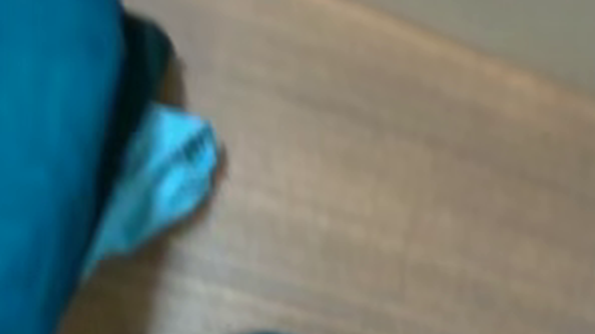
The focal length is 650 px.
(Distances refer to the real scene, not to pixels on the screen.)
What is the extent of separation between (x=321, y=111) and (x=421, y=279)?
0.138 metres

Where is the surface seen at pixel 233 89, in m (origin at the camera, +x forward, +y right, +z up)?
(0.464, -0.043, 0.053)

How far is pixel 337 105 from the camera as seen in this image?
1.530ft

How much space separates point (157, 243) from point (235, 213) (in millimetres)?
52

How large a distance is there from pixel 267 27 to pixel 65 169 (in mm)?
220

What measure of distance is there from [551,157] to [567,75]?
0.069 meters

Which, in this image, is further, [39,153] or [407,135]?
[407,135]

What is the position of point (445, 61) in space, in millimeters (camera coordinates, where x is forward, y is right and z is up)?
(494, 113, 80)

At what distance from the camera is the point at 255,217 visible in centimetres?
42.0

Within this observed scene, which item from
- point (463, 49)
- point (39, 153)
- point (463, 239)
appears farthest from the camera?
point (463, 49)

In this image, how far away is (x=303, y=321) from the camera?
391mm

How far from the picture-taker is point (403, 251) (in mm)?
418

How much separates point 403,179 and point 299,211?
3.01 inches

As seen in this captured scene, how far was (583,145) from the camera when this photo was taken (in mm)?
472

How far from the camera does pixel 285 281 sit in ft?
1.317

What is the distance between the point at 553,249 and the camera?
0.430m

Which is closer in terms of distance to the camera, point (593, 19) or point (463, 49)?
point (593, 19)

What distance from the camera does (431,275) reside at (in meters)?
0.412

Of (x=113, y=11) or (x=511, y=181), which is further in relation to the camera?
(x=511, y=181)

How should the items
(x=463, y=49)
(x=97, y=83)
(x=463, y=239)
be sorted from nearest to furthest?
(x=97, y=83) → (x=463, y=239) → (x=463, y=49)

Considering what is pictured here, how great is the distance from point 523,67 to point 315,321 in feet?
0.853

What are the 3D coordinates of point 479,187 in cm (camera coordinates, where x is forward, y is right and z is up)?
(44.7, 12.8, -1.4)

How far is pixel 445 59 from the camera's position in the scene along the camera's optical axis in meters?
0.495
